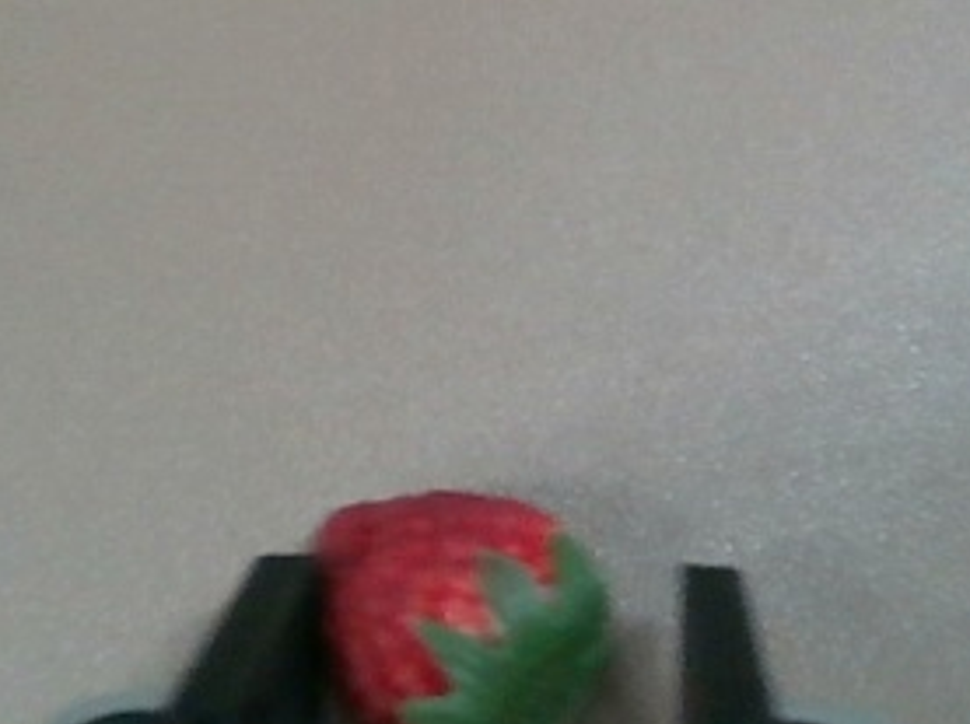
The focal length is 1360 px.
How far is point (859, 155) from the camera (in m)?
0.197
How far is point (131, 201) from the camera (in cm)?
17.9
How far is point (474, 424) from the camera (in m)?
0.174
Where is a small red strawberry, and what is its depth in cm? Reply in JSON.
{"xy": [470, 610], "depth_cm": 14.3}
